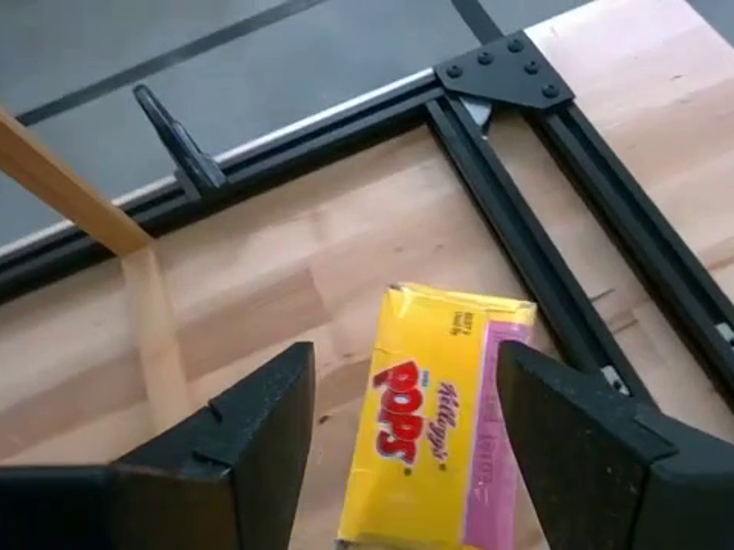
Distance of the yellow box @ (x=436, y=411) from the lens? A rough figure will do.

Its depth is about 0.13 m.

When you look at this photo, can you tell me which of the two, the point at (x=592, y=234) or the point at (x=300, y=98), is positioned farther away from the camera that took it?

The point at (x=300, y=98) is deeper.

Is the point at (x=609, y=52) farther from the camera than the point at (x=217, y=87)? True or false?

False

Looking at this photo, is the point at (x=613, y=167) farther from the camera than the point at (x=250, y=520)? True or false?

True

I want to know how far the yellow box @ (x=436, y=411) is from the point at (x=592, y=234). A rough figure will do.

It comes to 0.18 m.

